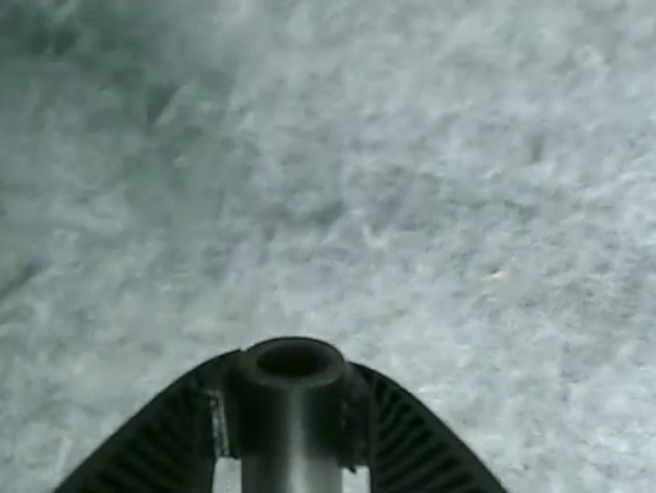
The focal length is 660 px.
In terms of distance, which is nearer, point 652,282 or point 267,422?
point 267,422

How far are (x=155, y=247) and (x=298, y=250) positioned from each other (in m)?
0.04

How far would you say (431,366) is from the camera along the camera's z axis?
20.8cm

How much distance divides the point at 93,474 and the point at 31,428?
13.6 cm

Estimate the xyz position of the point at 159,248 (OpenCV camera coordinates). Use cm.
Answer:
(-5.0, 0.1, 20.0)

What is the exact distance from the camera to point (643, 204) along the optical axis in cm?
20.2

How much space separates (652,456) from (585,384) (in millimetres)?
34

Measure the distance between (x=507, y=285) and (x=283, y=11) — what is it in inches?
4.14

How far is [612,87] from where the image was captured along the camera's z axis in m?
0.20

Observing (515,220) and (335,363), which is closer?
(335,363)

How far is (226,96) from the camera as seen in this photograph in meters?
0.19

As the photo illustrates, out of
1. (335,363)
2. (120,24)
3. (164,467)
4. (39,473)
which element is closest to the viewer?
(164,467)

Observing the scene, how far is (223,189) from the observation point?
0.20 metres

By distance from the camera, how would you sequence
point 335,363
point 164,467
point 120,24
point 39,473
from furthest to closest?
point 39,473 → point 120,24 → point 335,363 → point 164,467

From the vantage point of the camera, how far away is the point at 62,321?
0.20 m

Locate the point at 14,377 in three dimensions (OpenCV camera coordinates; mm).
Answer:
(-96, 40, 204)

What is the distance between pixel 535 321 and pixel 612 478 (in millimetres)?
60

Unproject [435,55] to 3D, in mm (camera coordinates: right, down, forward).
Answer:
(31, -55, 194)

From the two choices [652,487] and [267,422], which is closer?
[267,422]

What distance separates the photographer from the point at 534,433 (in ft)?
0.70

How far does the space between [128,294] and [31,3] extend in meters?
0.09

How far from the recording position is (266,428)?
10.8 cm

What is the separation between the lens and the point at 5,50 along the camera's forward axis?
190 mm
